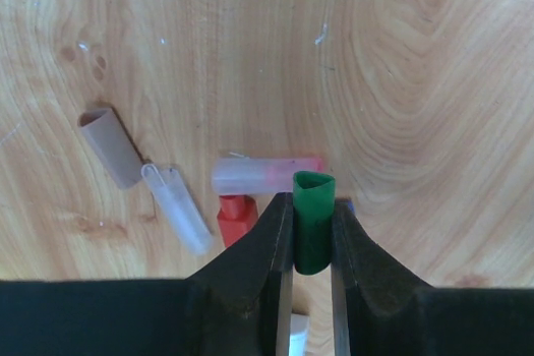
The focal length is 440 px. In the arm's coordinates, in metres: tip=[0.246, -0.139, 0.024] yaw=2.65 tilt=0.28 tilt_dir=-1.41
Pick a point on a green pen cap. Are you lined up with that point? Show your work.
Green pen cap: at (313, 211)
Where the gripper would land: (312, 207)
Gap right in the picture ≈ 0.004 m
Gap up in the picture ≈ 0.017 m
Picture right, in the arm's axes = (cos(yaw), sin(yaw)) = (cos(2.65), sin(2.65)) = (-0.882, 0.472)
Picture up, in the arm's axes = (-sin(yaw), cos(yaw)) = (-0.472, -0.882)
Move = gap right × picture right + gap up × picture up = 0.004 × (-0.882, 0.472) + 0.017 × (-0.472, -0.882) = (-0.012, -0.013) m
New position = tip + move = (0.246, -0.139) + (-0.012, -0.013) = (0.234, -0.152) m
Distance to move = √((-0.012)² + (-0.013)²) = 0.018 m
Lined up (within 0.02 m)? 0.018 < 0.02, so yes
